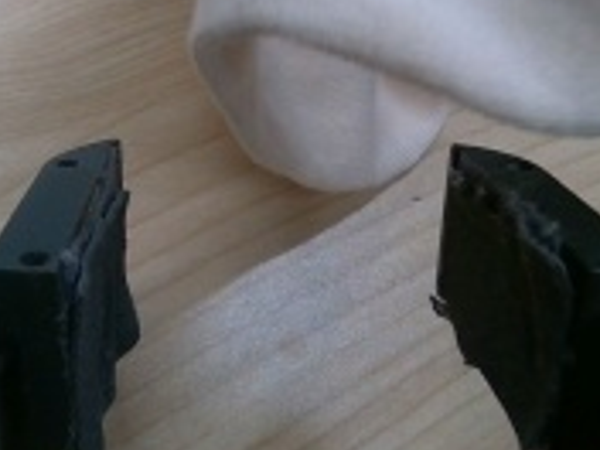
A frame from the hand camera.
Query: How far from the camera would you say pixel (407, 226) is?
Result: 15.5 cm.
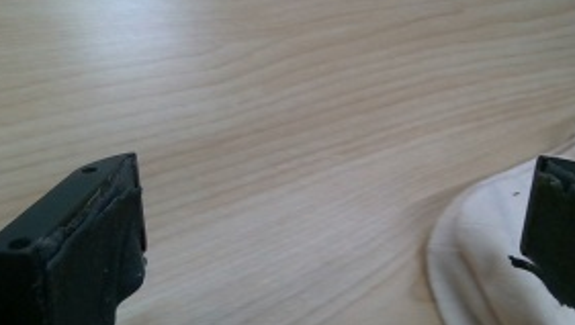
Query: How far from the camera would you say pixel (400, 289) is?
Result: 14.3 cm.
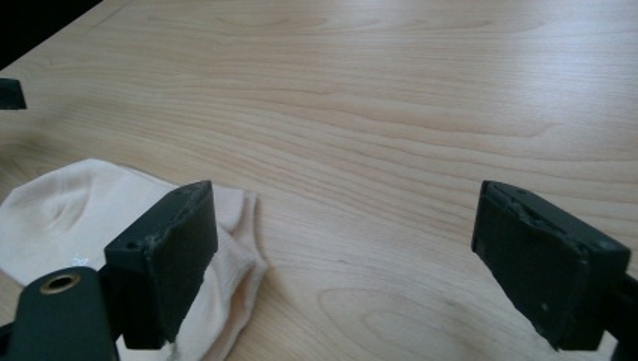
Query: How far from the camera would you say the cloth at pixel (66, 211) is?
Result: 21.1 cm.
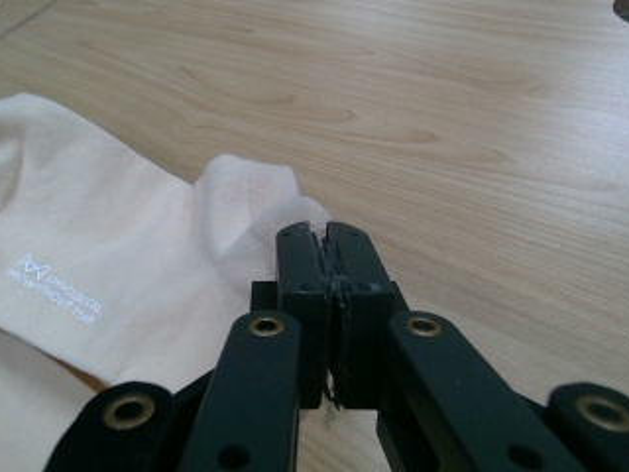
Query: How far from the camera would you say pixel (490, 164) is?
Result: 22.3 cm.
